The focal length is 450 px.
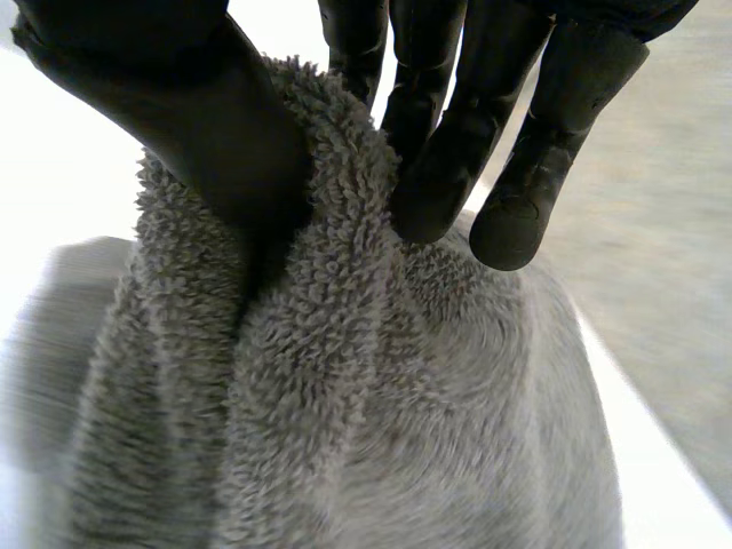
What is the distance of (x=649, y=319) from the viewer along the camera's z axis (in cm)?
58.7

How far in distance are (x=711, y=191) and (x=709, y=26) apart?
241 millimetres

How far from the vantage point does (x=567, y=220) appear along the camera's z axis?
70.3cm

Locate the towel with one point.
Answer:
[344, 435]

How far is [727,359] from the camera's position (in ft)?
1.701

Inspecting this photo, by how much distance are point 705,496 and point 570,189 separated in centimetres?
44.0

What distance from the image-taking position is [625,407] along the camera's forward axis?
52.3cm

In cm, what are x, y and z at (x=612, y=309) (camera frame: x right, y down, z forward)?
(34.9, 5.4, 62.4)

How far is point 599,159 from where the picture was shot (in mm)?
687

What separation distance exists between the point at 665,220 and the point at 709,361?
0.190 m

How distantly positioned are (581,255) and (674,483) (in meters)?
0.322

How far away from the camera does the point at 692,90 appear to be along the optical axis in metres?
0.611

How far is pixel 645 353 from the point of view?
582 mm

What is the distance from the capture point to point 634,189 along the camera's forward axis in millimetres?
639

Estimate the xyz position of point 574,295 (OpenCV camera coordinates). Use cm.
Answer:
(31.6, 3.7, 66.7)
